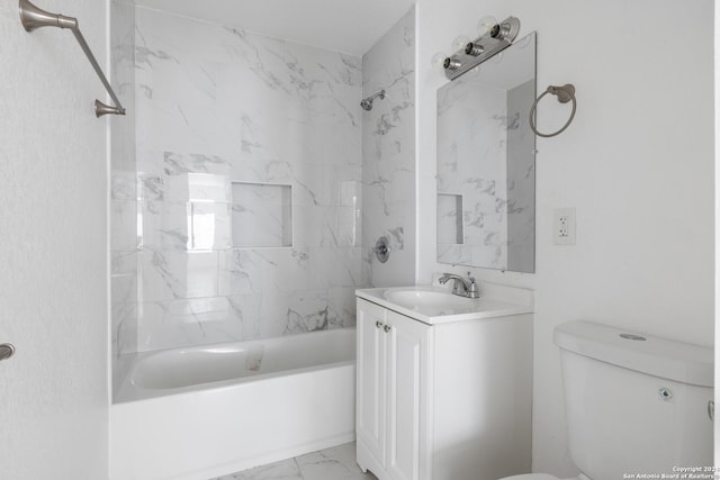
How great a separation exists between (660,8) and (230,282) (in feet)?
8.03

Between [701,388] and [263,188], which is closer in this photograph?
[701,388]

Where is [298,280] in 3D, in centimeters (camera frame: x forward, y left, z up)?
(265, 46, -30)

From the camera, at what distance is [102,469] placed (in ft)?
4.75

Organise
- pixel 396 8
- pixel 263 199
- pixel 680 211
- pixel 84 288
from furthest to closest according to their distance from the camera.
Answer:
pixel 263 199 → pixel 396 8 → pixel 84 288 → pixel 680 211

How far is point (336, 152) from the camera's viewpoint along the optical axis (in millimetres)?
2750

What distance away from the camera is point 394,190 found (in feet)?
7.82

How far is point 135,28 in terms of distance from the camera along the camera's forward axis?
85.7 inches

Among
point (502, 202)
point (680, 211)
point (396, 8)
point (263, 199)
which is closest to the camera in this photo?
point (680, 211)

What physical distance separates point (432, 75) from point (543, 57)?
29.9 inches

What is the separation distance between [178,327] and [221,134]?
1306 millimetres

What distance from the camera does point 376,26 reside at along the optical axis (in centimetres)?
240

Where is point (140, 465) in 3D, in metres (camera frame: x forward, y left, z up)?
(1.59, 0.99, -1.01)

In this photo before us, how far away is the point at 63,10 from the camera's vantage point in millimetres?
1022

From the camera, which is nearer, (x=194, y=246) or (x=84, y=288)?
(x=84, y=288)

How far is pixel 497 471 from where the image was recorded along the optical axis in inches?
53.7

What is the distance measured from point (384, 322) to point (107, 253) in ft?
4.10

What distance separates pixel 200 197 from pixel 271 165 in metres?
0.53

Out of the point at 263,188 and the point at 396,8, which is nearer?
the point at 396,8

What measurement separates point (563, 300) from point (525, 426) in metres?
0.54

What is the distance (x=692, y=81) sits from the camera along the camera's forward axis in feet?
3.09

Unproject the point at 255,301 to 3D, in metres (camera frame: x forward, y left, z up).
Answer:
(2.51, 0.74, -0.44)

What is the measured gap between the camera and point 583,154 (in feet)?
4.04
